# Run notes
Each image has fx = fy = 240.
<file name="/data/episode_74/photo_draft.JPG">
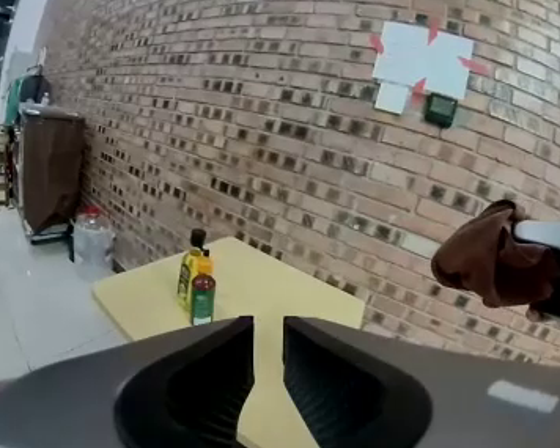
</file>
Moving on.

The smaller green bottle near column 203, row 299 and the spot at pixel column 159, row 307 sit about 13.6 cm from each other.
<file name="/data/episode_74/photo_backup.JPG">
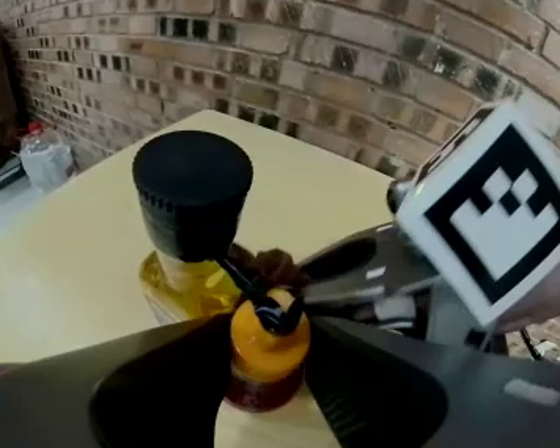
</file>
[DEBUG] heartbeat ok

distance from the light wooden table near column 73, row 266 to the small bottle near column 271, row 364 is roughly 26.9 cm
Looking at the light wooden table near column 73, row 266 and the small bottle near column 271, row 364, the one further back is the light wooden table.
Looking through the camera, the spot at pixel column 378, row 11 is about 30.1 cm away.
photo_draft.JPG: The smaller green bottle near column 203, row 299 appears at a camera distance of 48.5 cm.
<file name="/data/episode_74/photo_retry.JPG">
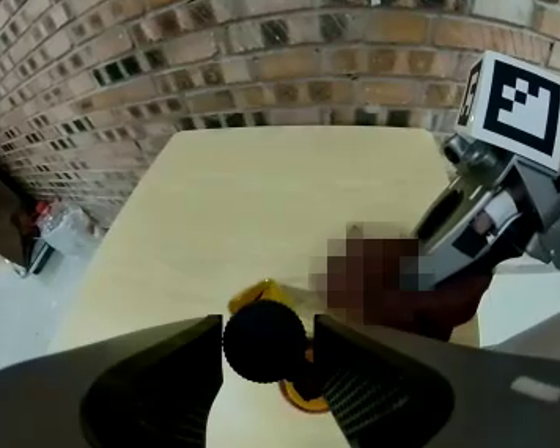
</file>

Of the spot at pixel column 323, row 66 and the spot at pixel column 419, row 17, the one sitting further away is the spot at pixel column 323, row 66.
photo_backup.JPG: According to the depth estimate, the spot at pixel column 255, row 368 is 8.4 cm from the camera.
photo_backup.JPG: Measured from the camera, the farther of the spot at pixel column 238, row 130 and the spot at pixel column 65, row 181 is the spot at pixel column 65, row 181.
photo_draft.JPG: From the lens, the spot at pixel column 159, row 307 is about 51.9 cm away.
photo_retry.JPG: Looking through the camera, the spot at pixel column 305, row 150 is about 43.9 cm away.
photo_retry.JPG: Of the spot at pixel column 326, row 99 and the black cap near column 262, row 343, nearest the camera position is the black cap near column 262, row 343.
